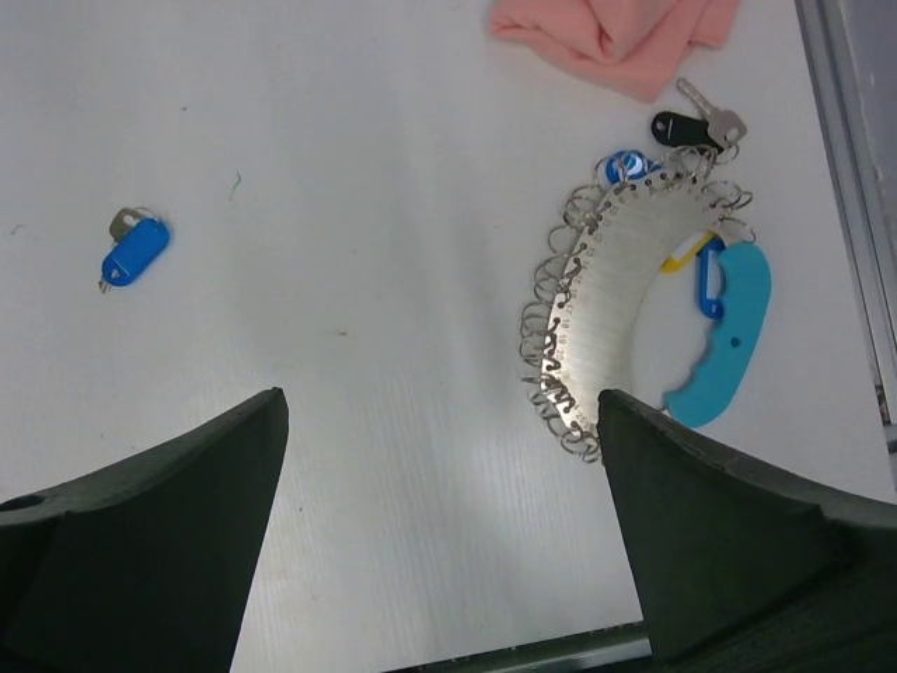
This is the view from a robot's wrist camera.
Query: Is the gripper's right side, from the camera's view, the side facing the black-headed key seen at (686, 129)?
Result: yes
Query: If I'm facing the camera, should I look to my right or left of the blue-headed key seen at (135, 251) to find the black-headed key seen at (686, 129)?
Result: left
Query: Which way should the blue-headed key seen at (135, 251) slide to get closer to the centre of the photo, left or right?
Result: right
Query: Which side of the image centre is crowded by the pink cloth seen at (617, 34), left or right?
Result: right
